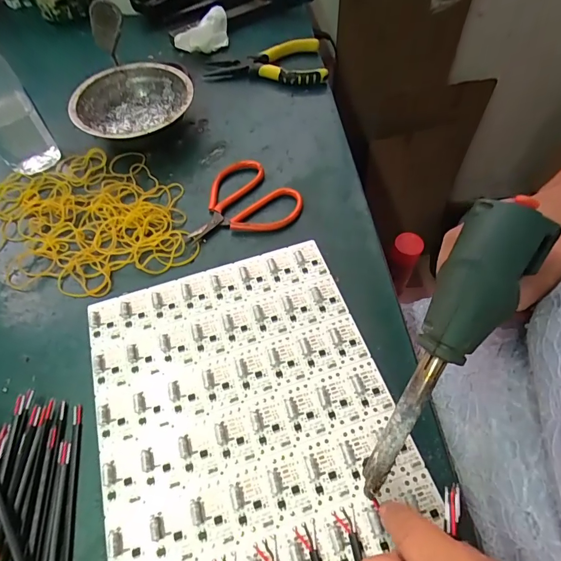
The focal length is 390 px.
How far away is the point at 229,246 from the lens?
0.357m

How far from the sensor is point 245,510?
243 millimetres

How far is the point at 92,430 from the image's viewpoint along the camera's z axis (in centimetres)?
27.1

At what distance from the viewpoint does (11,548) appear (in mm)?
225

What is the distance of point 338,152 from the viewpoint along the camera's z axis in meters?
0.407

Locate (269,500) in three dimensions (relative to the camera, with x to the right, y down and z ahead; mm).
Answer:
(-7, 140, 245)

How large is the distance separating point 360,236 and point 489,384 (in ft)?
0.532

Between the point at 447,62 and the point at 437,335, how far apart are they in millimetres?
719

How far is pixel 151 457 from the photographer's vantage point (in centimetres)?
25.7

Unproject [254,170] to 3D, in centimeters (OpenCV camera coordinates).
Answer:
(-2.7, -11.4, 40.2)

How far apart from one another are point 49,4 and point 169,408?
579mm

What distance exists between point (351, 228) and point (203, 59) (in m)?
0.312

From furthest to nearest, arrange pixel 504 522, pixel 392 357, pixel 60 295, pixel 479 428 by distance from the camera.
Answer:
pixel 60 295 → pixel 392 357 → pixel 479 428 → pixel 504 522

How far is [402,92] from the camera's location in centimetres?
78.3

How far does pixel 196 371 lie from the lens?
29.1cm

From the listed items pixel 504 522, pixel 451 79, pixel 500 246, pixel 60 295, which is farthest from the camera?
pixel 451 79

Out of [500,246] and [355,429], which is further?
[355,429]

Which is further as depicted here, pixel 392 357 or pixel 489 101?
pixel 489 101

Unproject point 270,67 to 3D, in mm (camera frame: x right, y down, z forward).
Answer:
(-11, -250, 452)

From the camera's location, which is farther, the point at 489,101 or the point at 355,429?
the point at 489,101

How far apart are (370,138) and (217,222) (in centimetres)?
57.9

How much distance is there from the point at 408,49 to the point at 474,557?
729 mm

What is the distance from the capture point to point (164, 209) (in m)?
0.366
